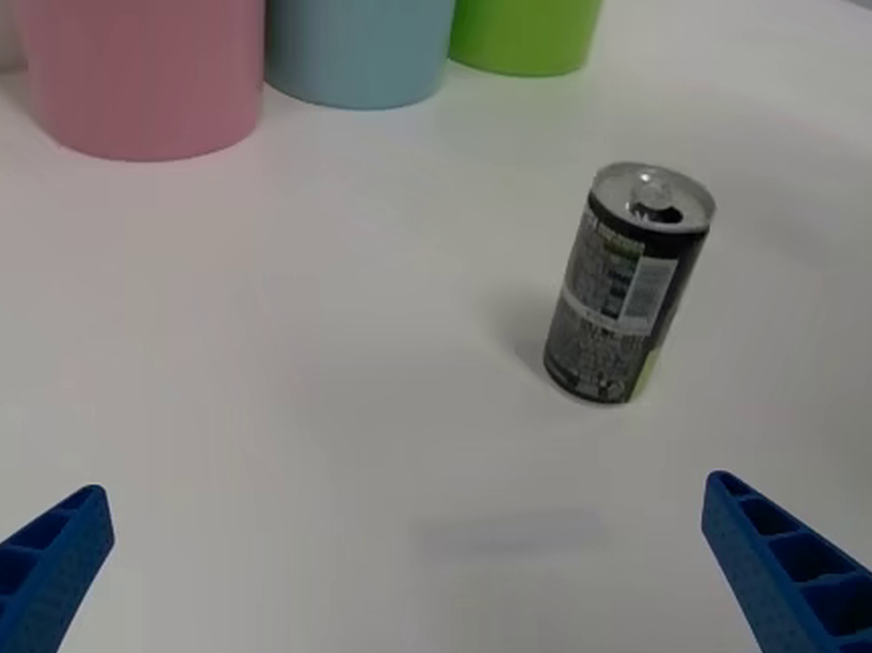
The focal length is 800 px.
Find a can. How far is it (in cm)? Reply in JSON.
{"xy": [635, 244], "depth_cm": 32.2}
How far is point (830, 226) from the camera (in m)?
0.538
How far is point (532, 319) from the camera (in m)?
0.426
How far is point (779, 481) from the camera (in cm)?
34.9
